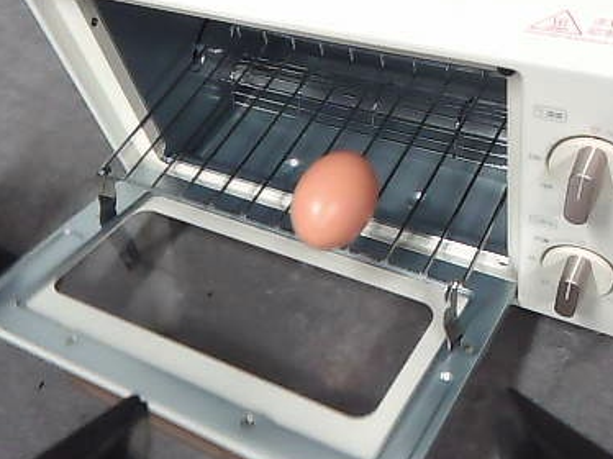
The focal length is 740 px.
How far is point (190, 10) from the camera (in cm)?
36.8
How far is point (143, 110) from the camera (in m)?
0.503
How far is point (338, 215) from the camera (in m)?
0.373
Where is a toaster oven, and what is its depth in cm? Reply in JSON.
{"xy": [502, 23], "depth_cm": 30.6}
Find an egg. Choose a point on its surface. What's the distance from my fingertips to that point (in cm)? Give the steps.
Where the fingertips would meet: pixel (327, 416), depth ≈ 12.3 cm
Egg: pixel (335, 195), depth ≈ 37.4 cm
Forward = object depth − fingertip depth = 37.4 − 12.3 = 25.1 cm
Right of the fingertips ≈ 0.6 cm
Down from the fingertips ≈ -5.1 cm
Total distance = √(forward² + right² + down²) = √(25.1² + 0.6² + (-5.1)²) = 25.6 cm
